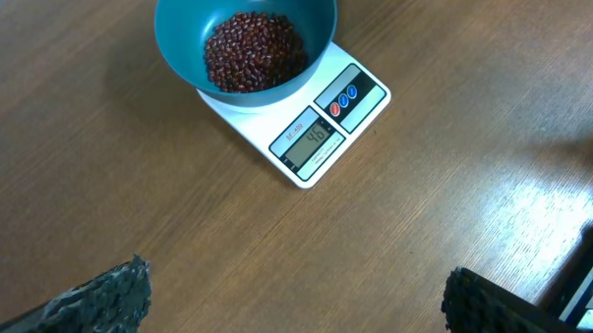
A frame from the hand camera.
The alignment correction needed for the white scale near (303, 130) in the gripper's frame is 0.1 cm right and 4.3 cm down.
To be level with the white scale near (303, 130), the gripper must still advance 26.3 cm.
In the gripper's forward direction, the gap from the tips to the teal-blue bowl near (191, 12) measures 30.0 cm.
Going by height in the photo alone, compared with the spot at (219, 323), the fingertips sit higher.
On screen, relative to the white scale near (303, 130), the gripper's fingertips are lower.
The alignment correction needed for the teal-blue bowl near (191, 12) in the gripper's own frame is 11.6 cm left and 7.4 cm up.
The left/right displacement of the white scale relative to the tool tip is 0.1 cm right.
